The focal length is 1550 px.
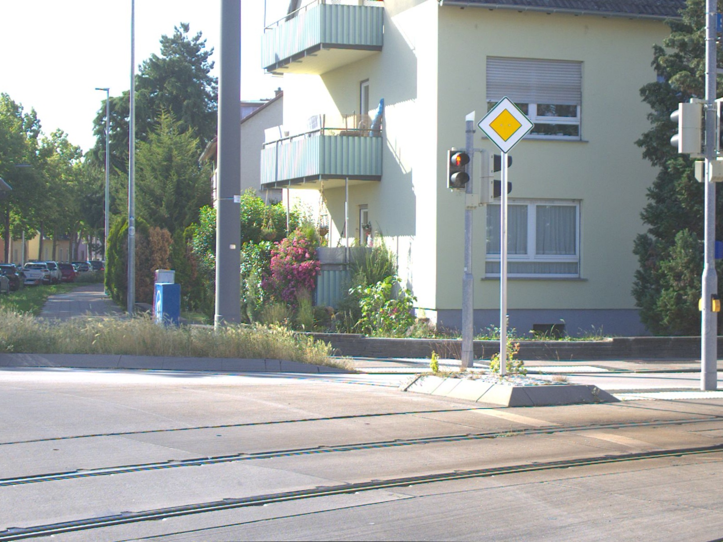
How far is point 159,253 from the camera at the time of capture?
136 ft

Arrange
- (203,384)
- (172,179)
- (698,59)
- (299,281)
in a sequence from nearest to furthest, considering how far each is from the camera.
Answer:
(203,384) → (698,59) → (299,281) → (172,179)

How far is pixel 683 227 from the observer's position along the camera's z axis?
89.9 ft

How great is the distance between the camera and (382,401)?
1485 cm

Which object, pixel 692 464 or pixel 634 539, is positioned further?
pixel 692 464

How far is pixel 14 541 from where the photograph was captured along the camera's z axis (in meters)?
7.78

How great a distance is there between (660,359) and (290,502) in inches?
646

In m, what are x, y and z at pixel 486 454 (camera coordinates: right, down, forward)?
(0.92, 1.34, 11.37)

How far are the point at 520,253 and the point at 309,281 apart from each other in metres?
4.70

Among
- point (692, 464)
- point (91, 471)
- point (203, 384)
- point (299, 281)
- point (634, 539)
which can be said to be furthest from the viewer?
point (299, 281)

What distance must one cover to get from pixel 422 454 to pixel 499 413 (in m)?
2.78

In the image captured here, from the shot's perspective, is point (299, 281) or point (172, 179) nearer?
point (299, 281)

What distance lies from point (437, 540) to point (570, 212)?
23.3 m

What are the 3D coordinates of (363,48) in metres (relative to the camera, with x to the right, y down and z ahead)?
(0.04, -4.68, 32.79)

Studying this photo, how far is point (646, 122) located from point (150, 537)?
2460 cm

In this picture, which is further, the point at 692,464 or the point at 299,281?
the point at 299,281

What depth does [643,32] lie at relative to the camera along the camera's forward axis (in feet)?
102

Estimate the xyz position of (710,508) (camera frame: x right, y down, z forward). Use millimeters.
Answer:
(2082, 1407, 9280)

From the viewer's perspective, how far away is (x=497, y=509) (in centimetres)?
909

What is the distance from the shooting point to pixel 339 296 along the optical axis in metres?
32.6

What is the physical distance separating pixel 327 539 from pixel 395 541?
14.0 inches

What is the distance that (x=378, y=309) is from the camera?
1152 inches

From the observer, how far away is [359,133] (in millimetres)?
32724
